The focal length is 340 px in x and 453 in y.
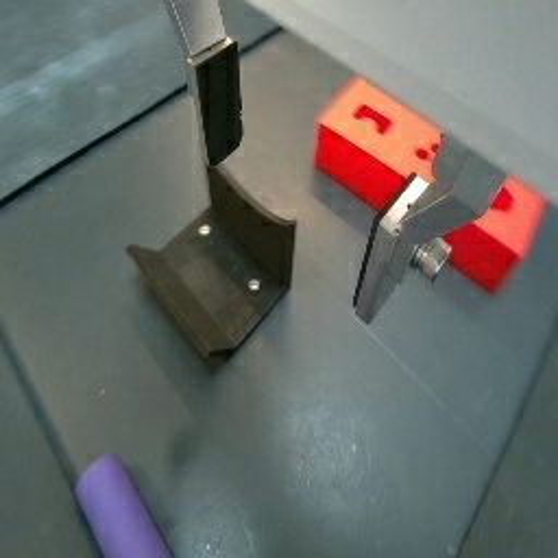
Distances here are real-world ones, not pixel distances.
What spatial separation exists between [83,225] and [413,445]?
372 millimetres

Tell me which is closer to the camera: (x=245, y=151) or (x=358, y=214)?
(x=358, y=214)

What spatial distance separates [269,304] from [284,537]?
14.9 cm

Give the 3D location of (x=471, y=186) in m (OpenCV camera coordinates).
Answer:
(0.054, -0.019, 0.091)

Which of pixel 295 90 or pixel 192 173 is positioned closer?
pixel 192 173

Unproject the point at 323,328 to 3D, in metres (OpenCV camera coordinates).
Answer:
(0.049, 0.035, 0.327)

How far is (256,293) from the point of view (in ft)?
1.09

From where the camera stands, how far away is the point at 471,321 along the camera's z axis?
0.33 m

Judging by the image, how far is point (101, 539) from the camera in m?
0.22

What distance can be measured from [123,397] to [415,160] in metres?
0.34

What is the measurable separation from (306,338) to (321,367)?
0.03 metres

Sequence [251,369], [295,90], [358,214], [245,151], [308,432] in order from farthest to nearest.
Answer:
[295,90]
[245,151]
[358,214]
[251,369]
[308,432]

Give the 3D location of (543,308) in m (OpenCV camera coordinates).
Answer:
(0.275, 0.022, 0.342)

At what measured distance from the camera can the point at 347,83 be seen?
20.00 inches

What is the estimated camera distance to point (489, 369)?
311 millimetres

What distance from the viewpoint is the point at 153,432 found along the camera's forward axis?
0.921 feet

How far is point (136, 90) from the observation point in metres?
0.45

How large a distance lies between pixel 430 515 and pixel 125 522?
0.22 metres

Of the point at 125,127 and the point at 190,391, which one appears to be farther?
the point at 125,127

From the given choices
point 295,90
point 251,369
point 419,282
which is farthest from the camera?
point 295,90

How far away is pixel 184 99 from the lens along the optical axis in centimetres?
48.3

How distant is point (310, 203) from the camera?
0.40m

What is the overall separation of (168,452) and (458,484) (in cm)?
23.2
